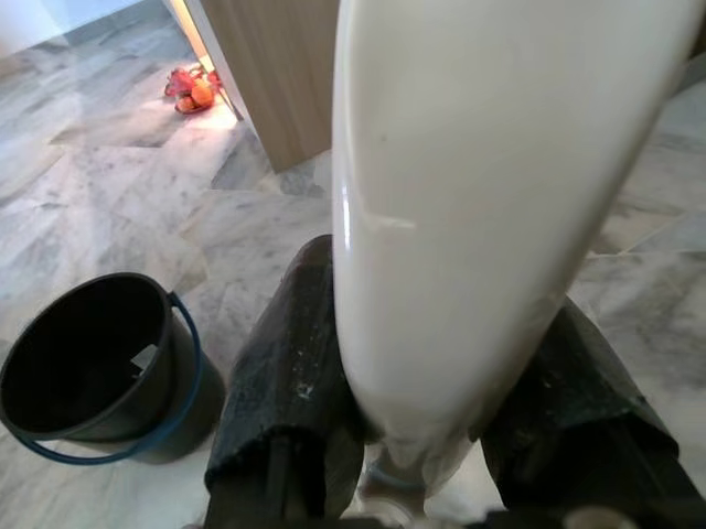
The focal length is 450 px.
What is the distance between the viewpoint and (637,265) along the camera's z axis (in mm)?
877

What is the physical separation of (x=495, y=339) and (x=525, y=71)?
3.8 cm

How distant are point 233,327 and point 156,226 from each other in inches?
18.90

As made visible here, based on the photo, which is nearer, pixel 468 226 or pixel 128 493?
pixel 468 226

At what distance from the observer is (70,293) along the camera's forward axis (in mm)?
776

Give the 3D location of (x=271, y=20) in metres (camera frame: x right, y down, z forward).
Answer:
(-0.190, -0.546, 1.016)

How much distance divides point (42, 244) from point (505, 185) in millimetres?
1594

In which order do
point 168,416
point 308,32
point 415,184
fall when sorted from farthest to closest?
1. point 308,32
2. point 168,416
3. point 415,184

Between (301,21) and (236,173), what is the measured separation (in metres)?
0.478

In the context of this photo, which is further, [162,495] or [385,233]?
[162,495]

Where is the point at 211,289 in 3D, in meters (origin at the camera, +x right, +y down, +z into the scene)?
(-0.344, 0.072, 1.066)

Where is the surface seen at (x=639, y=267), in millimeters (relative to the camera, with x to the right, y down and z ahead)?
(557, 16, 873)

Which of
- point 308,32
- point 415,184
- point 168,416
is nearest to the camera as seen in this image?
point 415,184

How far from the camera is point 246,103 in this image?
111.3 cm

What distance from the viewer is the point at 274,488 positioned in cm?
7.1

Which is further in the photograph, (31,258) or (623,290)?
(31,258)

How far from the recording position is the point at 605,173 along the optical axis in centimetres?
5.8

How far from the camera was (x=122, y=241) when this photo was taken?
49.23 inches

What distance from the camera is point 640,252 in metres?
0.890

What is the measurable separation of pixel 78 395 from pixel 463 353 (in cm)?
92.3

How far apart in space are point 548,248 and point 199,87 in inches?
69.02

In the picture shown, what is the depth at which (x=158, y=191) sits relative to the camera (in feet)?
4.494

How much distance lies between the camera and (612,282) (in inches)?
34.11
